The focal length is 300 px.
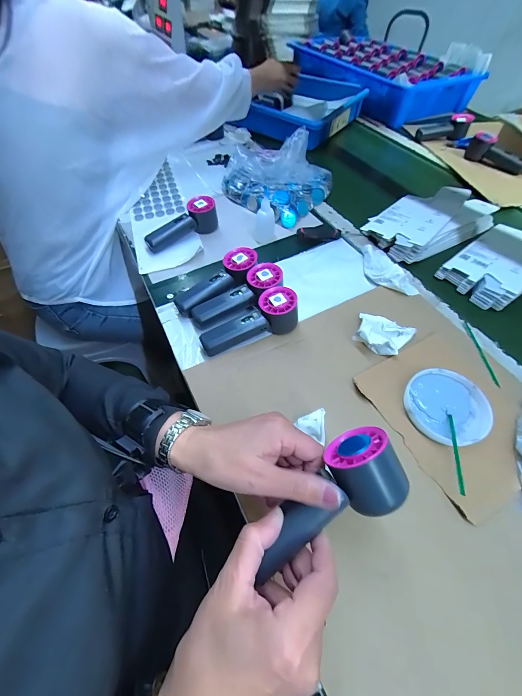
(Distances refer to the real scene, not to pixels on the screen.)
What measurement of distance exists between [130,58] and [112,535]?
2.505 ft

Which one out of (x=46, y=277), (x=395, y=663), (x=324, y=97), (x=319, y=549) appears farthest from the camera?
(x=324, y=97)

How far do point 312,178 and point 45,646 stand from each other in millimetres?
785

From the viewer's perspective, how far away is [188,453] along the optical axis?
0.265 meters

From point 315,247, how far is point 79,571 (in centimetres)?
57.8

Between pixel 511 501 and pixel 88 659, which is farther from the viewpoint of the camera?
pixel 511 501

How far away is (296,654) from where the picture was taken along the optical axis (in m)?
0.174

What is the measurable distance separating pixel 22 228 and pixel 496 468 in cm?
91.1

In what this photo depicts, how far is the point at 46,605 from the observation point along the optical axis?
154 mm

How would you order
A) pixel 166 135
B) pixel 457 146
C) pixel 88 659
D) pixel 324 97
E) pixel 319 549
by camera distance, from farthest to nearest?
pixel 324 97 > pixel 457 146 > pixel 166 135 > pixel 319 549 > pixel 88 659

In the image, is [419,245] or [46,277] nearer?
[419,245]

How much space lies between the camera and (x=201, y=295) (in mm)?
477

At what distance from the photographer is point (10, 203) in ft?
2.002

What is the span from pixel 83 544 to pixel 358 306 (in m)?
0.449

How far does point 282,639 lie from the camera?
17.8 cm

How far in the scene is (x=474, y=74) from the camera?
95.2 cm

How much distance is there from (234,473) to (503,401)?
0.384 m

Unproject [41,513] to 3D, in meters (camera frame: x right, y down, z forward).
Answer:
(-0.133, 0.100, 0.180)

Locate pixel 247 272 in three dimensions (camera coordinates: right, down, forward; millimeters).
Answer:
(-22, -123, 484)

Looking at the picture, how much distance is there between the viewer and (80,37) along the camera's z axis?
0.528 meters

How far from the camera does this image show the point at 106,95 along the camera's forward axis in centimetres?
56.1

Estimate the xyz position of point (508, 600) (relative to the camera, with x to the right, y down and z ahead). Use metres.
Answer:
(0.250, 0.255, 0.301)

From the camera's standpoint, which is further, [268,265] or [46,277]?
[46,277]
